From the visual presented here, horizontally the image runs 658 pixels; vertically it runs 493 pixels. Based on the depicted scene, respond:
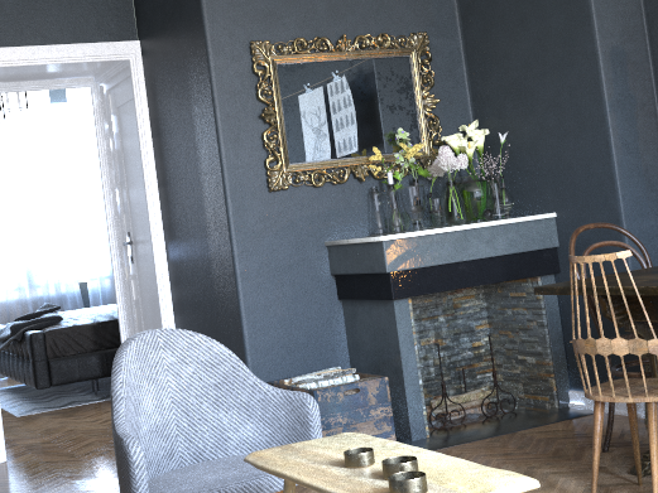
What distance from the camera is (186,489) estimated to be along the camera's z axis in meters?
2.99

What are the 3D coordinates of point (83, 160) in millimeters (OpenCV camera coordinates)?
(-2422, -848, 10953)

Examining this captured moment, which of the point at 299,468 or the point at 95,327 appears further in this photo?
the point at 95,327

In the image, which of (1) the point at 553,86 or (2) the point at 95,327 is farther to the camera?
(2) the point at 95,327

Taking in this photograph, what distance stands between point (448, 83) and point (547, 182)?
0.85m

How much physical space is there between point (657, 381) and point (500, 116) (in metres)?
2.32

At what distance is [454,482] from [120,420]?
121 centimetres

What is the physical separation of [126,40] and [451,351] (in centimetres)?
260

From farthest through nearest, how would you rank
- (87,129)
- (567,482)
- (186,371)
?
(87,129) > (567,482) > (186,371)

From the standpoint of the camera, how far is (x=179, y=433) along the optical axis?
3338 millimetres

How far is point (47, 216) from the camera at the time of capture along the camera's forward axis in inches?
422

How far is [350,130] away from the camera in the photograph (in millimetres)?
5826

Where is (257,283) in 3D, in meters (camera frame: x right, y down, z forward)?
(-0.36, 0.18, 5.59)

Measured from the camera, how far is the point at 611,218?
5267 mm

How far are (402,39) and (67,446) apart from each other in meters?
2.94

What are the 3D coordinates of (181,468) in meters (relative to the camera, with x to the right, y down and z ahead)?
(-0.43, 0.64, 3.27)

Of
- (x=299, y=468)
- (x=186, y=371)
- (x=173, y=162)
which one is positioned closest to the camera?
(x=299, y=468)

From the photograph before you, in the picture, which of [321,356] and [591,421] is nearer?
[591,421]

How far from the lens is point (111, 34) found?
21.2ft

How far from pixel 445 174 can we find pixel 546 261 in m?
0.79

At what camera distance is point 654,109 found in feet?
17.4

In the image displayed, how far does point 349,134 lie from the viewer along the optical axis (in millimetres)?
5825

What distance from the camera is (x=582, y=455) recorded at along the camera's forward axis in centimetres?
462
